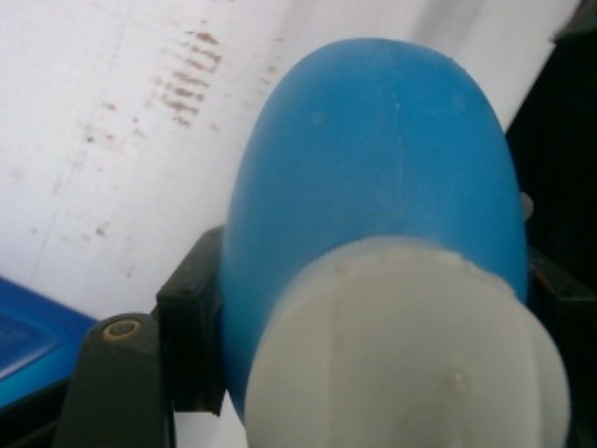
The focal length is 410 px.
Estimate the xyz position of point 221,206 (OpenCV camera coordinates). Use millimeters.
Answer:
(-64, -15, 338)

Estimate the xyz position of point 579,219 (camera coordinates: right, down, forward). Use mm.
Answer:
(284, -5, 395)

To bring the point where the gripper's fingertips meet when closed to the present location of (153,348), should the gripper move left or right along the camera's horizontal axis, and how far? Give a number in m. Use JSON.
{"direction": "left", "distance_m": 0.038}

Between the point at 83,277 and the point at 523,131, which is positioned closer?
the point at 83,277

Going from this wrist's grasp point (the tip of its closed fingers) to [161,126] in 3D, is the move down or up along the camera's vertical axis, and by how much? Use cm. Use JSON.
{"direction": "up", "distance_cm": 8.6}

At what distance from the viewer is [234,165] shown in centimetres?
33.1

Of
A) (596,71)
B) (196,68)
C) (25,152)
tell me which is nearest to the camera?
(196,68)

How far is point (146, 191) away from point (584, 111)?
0.42 m

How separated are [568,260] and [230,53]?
375 millimetres

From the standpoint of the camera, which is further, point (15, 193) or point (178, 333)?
point (15, 193)

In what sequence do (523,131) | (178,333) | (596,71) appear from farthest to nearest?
(523,131) > (596,71) > (178,333)

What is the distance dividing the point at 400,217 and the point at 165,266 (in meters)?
0.32

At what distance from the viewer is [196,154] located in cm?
33.2

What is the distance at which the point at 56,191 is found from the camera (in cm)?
34.6

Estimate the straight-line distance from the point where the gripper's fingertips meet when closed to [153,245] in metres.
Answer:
0.27

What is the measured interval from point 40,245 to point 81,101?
0.420 ft

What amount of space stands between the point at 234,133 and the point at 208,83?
0.143ft

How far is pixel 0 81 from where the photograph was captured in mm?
334

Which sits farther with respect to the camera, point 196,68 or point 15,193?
point 15,193

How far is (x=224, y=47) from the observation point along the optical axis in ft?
1.04

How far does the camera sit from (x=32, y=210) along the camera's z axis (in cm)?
35.0

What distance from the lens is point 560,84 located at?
0.39 metres

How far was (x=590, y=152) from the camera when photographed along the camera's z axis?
1.260ft

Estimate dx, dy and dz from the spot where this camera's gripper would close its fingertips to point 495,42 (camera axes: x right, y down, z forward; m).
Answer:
(0.135, -0.146, 0.187)

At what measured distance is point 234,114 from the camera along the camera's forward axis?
0.32 m

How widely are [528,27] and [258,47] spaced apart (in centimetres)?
20.6

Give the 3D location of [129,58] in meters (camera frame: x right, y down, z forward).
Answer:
(-0.132, -0.130, 0.323)
